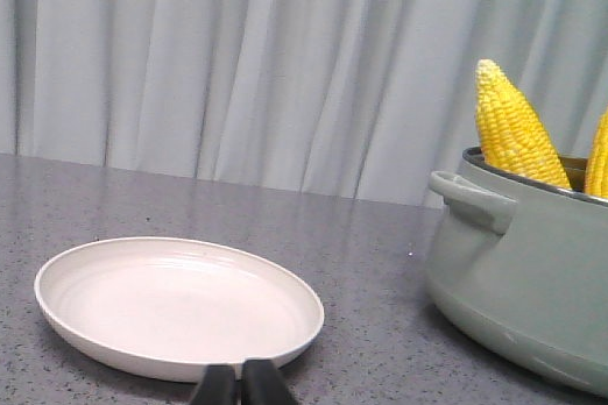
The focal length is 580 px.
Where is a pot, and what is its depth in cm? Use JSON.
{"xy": [523, 261], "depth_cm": 38.8}
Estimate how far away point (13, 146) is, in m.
0.812
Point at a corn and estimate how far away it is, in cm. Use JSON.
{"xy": [516, 142], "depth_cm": 42.4}
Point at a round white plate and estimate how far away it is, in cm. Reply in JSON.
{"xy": [156, 307], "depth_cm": 41.8}
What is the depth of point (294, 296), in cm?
44.1
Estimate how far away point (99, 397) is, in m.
0.323
